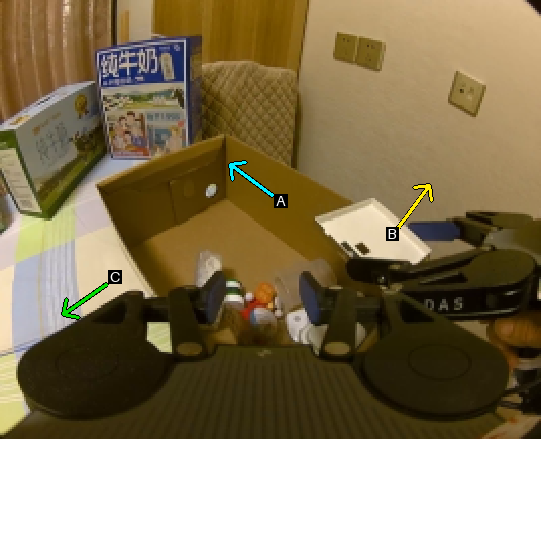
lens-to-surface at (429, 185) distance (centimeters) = 58.5
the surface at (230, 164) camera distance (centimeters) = 40.7
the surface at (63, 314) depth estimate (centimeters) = 25.1
